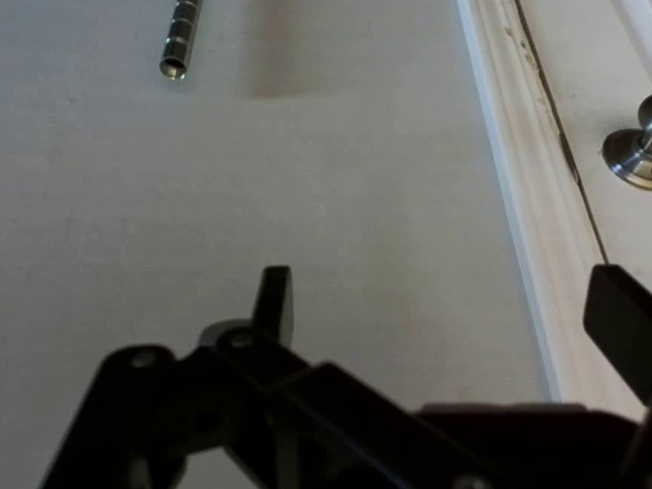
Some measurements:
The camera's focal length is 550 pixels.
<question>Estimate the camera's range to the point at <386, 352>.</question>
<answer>35.5 cm</answer>
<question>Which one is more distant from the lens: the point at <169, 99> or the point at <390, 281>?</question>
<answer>The point at <169, 99></answer>
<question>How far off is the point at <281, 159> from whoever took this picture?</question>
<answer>43.4 cm</answer>
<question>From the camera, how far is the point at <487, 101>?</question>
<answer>47.5 cm</answer>
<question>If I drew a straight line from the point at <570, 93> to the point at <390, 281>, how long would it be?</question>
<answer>27.6 cm</answer>
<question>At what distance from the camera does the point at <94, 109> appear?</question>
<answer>45.1 cm</answer>
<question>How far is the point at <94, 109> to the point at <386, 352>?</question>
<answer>30.5 cm</answer>
